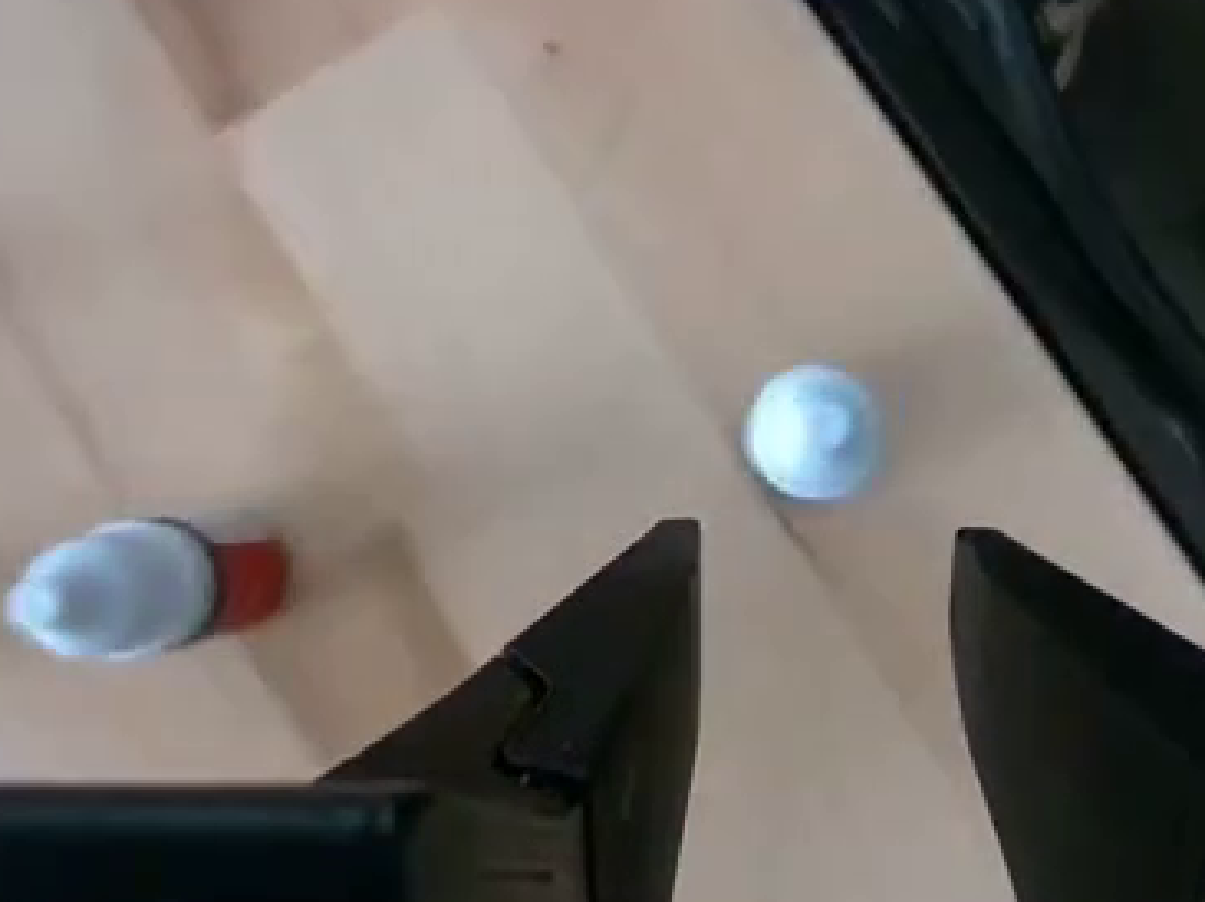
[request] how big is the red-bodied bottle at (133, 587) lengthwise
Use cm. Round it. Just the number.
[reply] 4
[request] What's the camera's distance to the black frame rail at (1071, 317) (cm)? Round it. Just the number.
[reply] 17
